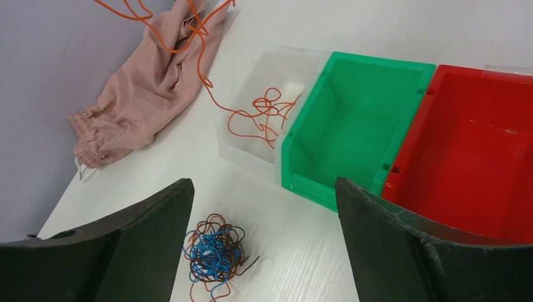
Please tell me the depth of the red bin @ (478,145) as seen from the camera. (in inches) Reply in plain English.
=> Measured from the camera, the red bin @ (478,145) is 11.8 inches away.
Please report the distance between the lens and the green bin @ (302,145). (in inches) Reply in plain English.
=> Seen from the camera, the green bin @ (302,145) lies at a depth of 13.3 inches.
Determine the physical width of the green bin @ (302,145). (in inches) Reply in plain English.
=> The real width of the green bin @ (302,145) is roughly 4.8 inches.
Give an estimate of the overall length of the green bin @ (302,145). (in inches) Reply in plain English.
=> In real life, the green bin @ (302,145) is about 7.2 inches long.
